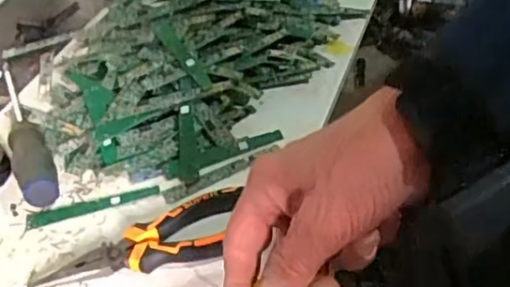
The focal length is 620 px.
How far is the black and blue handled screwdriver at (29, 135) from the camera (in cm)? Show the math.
Edge pixels: (3, 62), (58, 199)
Physical size parallel to the image plane ≈ 12.4 cm
Size in the image = sqrt((58 - 3)^2 + (199 - 62)^2) = 148 px
Distance from the camera = focal length * physical size / size in the image = 620 * 12.4 / 148 = 51.9 cm
